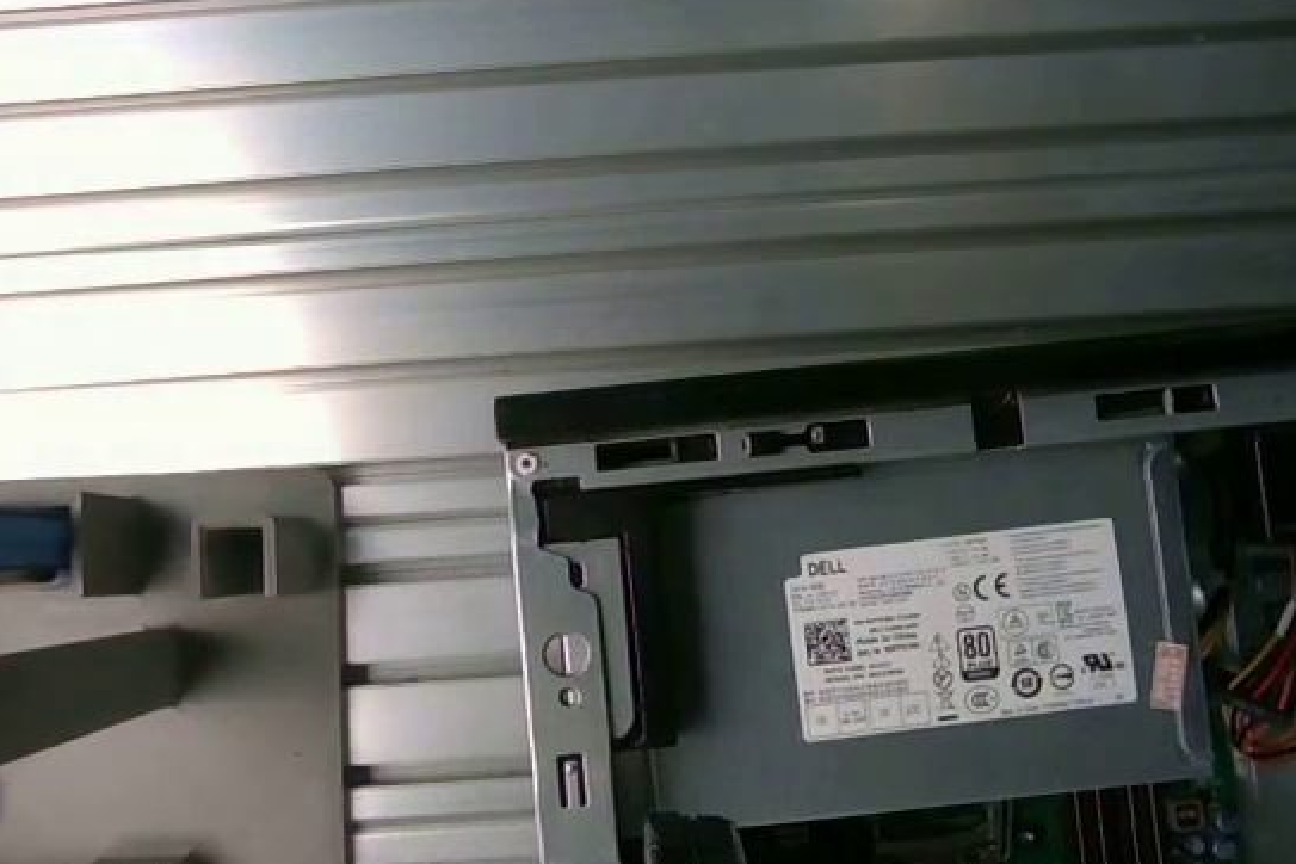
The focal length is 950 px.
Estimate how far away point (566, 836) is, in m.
0.198
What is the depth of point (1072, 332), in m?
0.374
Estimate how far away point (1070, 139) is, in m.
0.379
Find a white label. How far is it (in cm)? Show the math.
Position in the image: (998, 624)
Edge pixels: (792, 650), (1124, 610)
Size in pixels = √((1124 - 792)² + (650 - 610)²) = 334 px
True size ≈ 7.7 cm
Depth = focal length × true size / size in pixels = 950 × 7.7 / 334 = 21.9 cm
